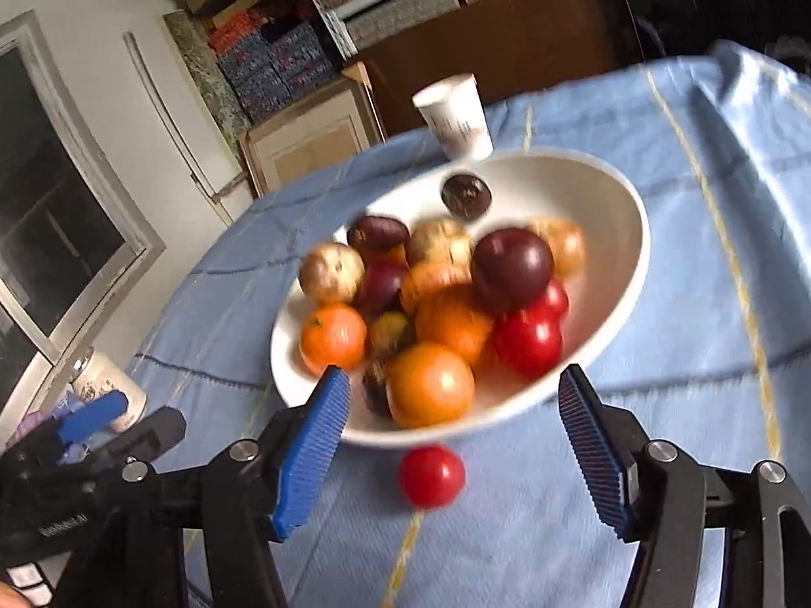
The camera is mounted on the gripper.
If the robot picked up the white bowl @ (545,182) and carried it to the dark brown fruit @ (513,264), would that object end up farther from the camera or closer to it than where it started?
1) closer
2) farther
-> 1
If the red tomato @ (429,471) is the reference, is the white bowl @ (545,182) farther from the camera or closer?
1) closer
2) farther
-> 2
Is the dark brown fruit @ (513,264) wider than 60 mm across?
1) No
2) Yes
-> 1
The spot occupied by the white bowl @ (545,182) is where the paper cup @ (451,108) needs to end up; what move in the camera's left/right, up/down and forward/back directions gets it there?
1) 73 mm to the right, 102 mm up, 100 mm back
2) 73 mm to the left, 102 mm up, 100 mm back
3) 73 mm to the right, 102 mm down, 100 mm back
4) 73 mm to the left, 102 mm down, 100 mm back
-> 3
Toward the red tomato @ (429,471), does the dark brown fruit @ (513,264) need to move up or down in the image?
1) up
2) down
-> 2
